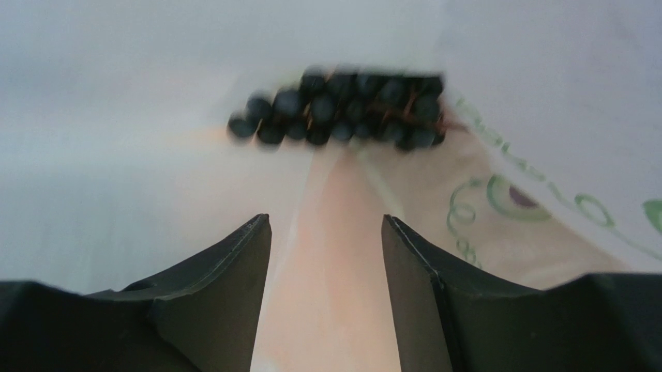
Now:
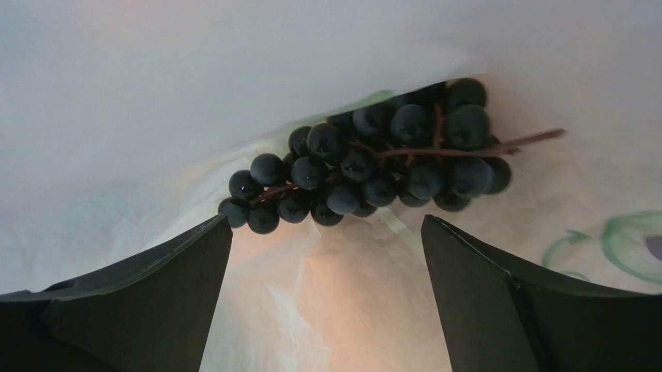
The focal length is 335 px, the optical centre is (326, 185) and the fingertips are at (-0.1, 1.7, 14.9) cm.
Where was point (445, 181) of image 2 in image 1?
[406, 134]
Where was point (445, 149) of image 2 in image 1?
[410, 115]
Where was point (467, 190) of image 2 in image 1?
[416, 143]
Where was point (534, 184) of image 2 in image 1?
[457, 146]
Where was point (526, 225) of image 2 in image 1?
[446, 171]
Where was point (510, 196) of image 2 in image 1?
[441, 151]
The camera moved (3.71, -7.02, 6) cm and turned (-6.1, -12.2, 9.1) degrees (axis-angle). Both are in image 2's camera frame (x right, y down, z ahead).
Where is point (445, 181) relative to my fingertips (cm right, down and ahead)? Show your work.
Match in image 1: (406, 134)
Lens distortion: small
With the camera's turn undone = (406, 134) rotated by (6.1, 12.2, -9.1) degrees = (476, 72)
Shift in y = 72 - 181 = -109 px
Pixels from centre = 72 - 185 = -113 px
Depth = (focal length * move down - pixels from centre * move ahead) / shift = (335 * (-7.02) - (-113) * 6) / (-109) = (-2351.7 - (-678)) / (-109) = -1673.7 / (-109) = 15.4 cm
Right of the camera = (x - centre x) * depth / focal length = (445 - 326) * 15.4 / 335 = 5.5 cm
Down from the camera = (y - centre y) * depth / focal length = (181 - 185) * 15.4 / 335 = -0.2 cm
Offset = (right, down, depth) - fingertips = (5.5, -0.2, 15.4) - (-0.1, 1.7, 14.9) = (5.6, -1.9, 0.5) cm
Between the fingers? no
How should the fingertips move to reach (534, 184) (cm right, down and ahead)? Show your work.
Match in image 1: (457, 146)
Lens distortion: small
With the camera's turn undone = (457, 146) rotated by (6.1, 12.2, -9.1) degrees = (540, 73)
Shift in y = 73 - 184 = -111 px
Pixels from centre = 73 - 185 = -112 px
Depth = (focal length * move down - pixels from centre * move ahead) / shift = (335 * (-7.02) - (-112) * 6) / (-111) = (-2351.7 - (-672)) / (-111) = -1679.7 / (-111) = 15.1 cm
Right of the camera = (x - centre x) * depth / focal length = (534 - 326) * 15.1 / 335 = 9.4 cm
Down from the camera = (y - centre y) * depth / focal length = (184 - 185) * 15.1 / 335 = 0.0 cm
Offset = (right, down, depth) - fingertips = (9.4, 0.0, 15.1) - (-0.1, 1.7, 14.9) = (9.5, -1.7, 0.2) cm
Between the fingers? no
